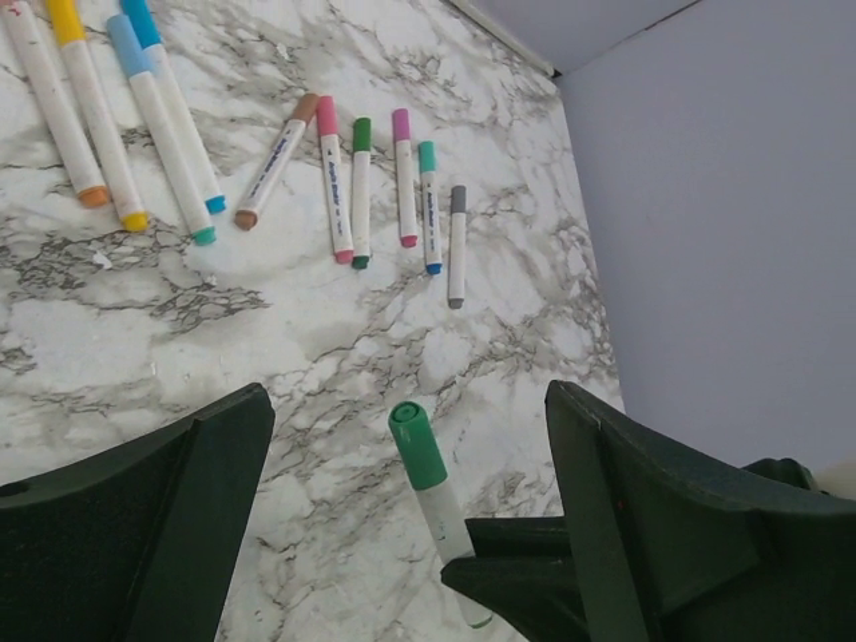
Would you say the small green pen cap at (408, 420) is wider than 1 in? (Y/N) -> N
How far from the camera would you say the small green pen cap at (408, 420) is? Roughly is fine. -> 6 in
